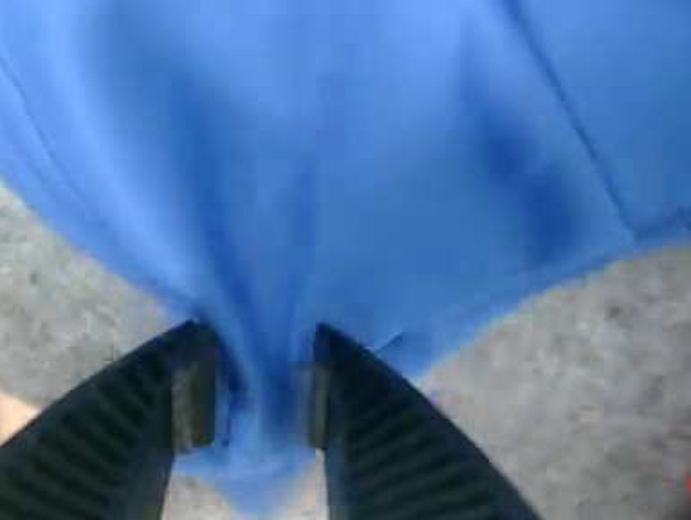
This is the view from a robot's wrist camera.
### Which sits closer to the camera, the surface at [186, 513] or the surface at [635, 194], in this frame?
the surface at [635, 194]

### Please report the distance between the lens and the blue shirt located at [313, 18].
12.0 cm

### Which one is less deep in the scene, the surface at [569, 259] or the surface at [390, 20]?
the surface at [390, 20]

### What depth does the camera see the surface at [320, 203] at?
13.4 cm

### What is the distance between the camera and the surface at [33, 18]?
11.6 cm

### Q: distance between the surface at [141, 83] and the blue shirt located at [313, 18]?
2.8 cm

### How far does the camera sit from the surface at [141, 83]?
12.1 cm

